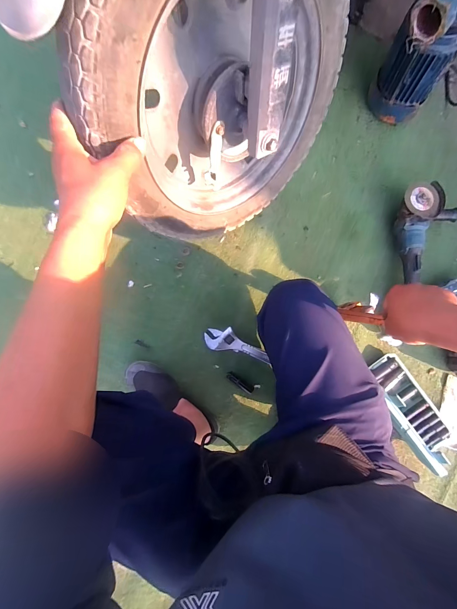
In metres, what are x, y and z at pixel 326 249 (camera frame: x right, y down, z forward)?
(0.273, -0.144, 0.772)

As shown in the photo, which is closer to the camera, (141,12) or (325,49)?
(141,12)

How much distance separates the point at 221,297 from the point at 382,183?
0.543 meters

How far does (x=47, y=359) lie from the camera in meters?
0.269

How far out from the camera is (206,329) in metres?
0.756

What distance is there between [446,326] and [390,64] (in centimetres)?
68.0

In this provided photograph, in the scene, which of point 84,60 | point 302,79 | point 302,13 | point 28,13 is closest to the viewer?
point 28,13

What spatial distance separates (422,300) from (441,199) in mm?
478

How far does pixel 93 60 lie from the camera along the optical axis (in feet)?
1.014

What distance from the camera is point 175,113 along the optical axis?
0.447m

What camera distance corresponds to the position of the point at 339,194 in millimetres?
779

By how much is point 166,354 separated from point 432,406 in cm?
72.6

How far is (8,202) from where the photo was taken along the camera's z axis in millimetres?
831

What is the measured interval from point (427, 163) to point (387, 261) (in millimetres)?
307

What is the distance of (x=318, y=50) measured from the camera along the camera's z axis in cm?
45.7

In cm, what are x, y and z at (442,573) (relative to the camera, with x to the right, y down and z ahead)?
(15.0, 18.9, 17.4)

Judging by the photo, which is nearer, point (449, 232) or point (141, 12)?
point (141, 12)

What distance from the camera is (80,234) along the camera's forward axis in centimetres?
30.6

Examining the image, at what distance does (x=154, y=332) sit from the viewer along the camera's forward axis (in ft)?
2.533

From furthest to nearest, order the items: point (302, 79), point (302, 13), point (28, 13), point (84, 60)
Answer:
point (302, 79), point (302, 13), point (84, 60), point (28, 13)

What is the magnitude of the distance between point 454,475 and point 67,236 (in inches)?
41.55

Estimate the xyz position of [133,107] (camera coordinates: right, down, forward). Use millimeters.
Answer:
(-103, -220, 355)

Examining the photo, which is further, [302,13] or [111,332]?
[111,332]
